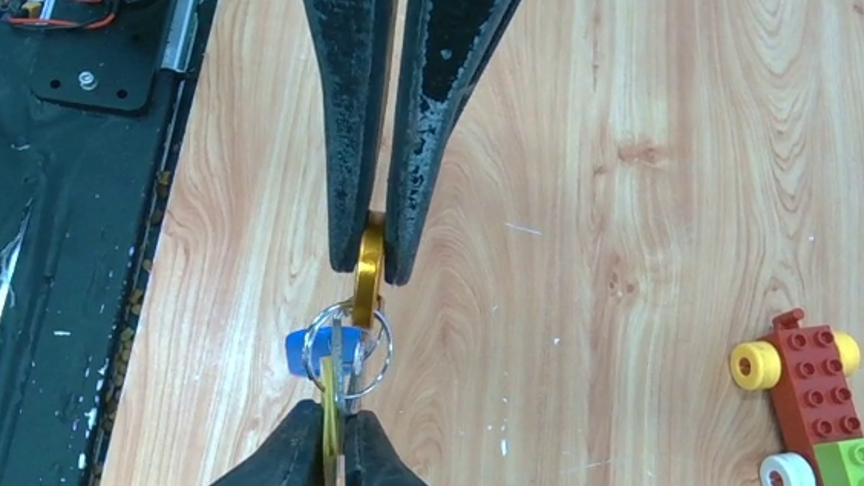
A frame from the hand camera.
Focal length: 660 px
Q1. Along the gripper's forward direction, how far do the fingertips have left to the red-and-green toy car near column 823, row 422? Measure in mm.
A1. 109mm from the fingertips.

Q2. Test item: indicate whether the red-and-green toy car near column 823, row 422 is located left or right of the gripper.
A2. The red-and-green toy car near column 823, row 422? right.

